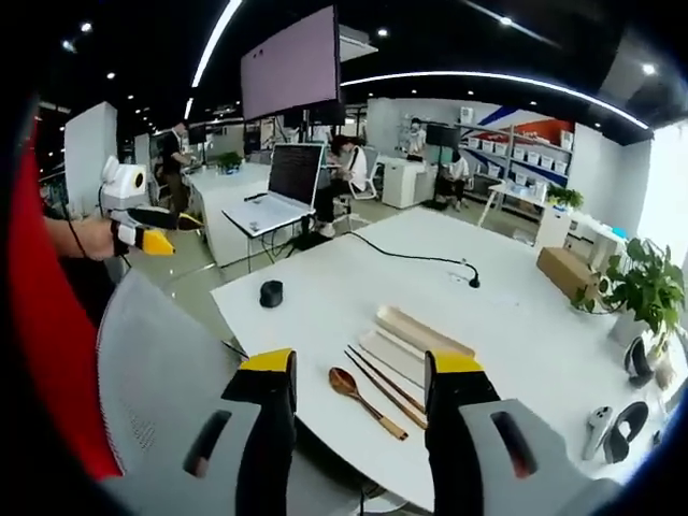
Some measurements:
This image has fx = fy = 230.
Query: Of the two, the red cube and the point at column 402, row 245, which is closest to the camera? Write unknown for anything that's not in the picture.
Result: unknown
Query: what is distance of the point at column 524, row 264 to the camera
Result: The camera is 78.0 cm from the point at column 524, row 264.
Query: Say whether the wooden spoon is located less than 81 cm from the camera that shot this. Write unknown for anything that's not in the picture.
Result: yes
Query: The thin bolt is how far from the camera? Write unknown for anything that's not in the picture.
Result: unknown
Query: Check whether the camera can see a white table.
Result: yes
